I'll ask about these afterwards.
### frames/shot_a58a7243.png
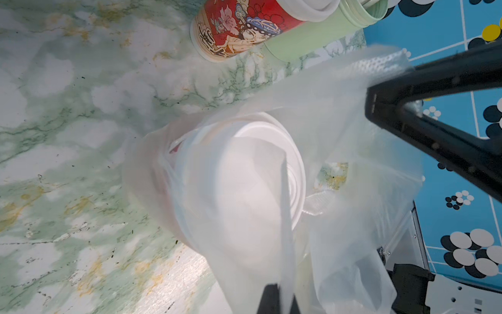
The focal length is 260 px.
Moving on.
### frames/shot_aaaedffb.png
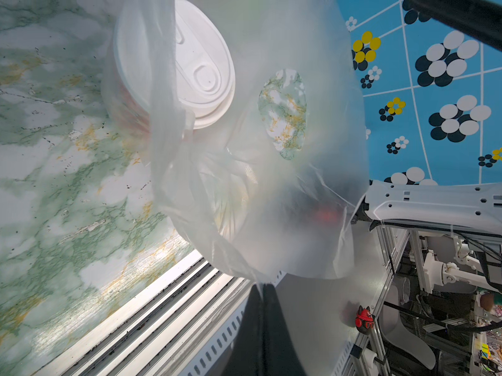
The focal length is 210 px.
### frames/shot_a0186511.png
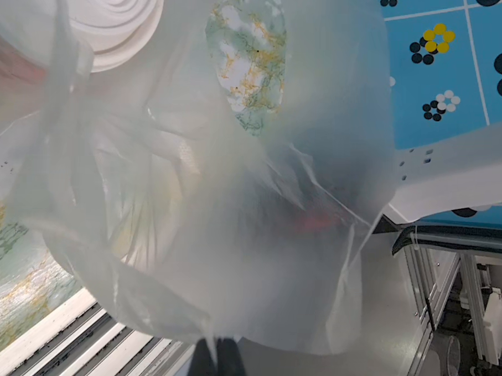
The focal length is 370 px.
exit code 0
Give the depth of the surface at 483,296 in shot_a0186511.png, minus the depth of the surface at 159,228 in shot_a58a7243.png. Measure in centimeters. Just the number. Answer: 96.2
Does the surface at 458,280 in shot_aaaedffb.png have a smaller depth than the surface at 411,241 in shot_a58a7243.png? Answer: No.
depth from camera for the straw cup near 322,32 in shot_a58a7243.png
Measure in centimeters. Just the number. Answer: 34.0
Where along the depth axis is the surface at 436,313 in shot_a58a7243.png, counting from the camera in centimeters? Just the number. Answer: 35.8
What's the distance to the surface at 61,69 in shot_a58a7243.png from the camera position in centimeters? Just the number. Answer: 24.5
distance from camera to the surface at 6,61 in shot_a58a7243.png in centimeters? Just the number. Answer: 22.5
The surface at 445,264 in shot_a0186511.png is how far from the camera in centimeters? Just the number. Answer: 109.4
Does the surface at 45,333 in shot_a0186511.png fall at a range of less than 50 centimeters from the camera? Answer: Yes.
